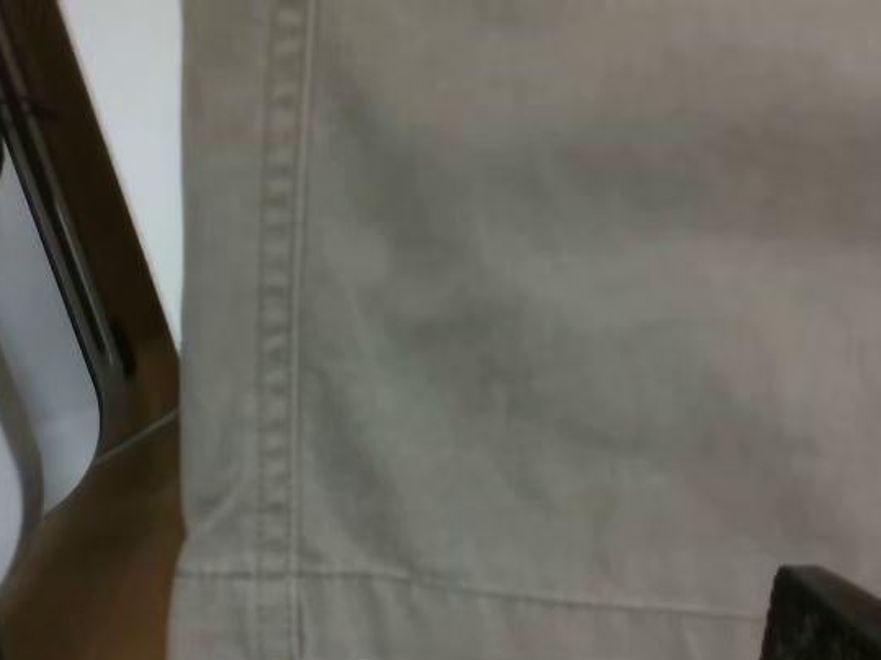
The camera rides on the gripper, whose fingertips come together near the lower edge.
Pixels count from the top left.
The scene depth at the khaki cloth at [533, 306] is 21.5 cm.
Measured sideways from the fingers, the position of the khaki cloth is 3.5 cm to the right.
